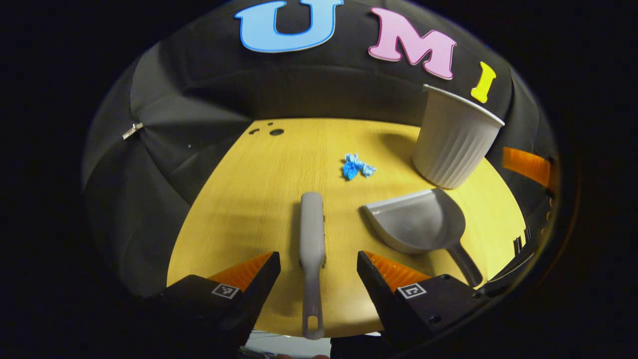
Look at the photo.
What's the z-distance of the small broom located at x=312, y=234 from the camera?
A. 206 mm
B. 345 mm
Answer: A
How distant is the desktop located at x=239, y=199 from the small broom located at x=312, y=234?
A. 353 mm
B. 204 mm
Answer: B
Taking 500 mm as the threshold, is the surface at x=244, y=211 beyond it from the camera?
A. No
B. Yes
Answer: A
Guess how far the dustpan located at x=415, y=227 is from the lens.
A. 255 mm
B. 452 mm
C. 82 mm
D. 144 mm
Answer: A
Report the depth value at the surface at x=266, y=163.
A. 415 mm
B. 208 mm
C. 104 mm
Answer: A
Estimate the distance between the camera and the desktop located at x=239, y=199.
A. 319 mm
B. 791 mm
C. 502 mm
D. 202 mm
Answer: A
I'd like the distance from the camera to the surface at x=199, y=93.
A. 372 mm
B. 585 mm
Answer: A
